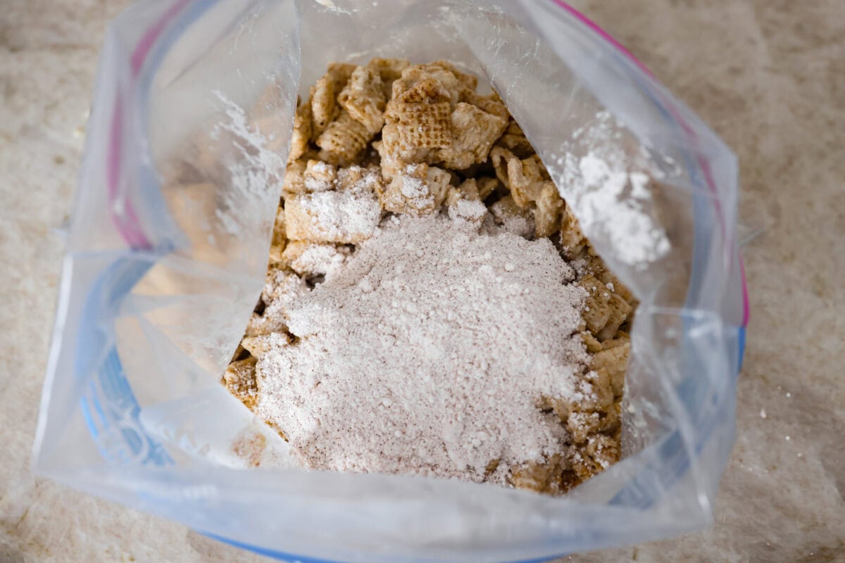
Query: Can I get the width of the white powder clump at (x=428, y=355)?
A: 0.050 metres B: 0.093 metres
Result: B
Query: Distance from the white powder clump at (x=428, y=355) to the coated cereal piece at (x=332, y=216)?
A: 0.050 metres B: 0.024 metres C: 0.035 metres D: 0.016 metres
Result: A
Query: What does the coated cereal piece at (x=332, y=216) measure lengthwise? Give it in m.
Result: 0.028 metres
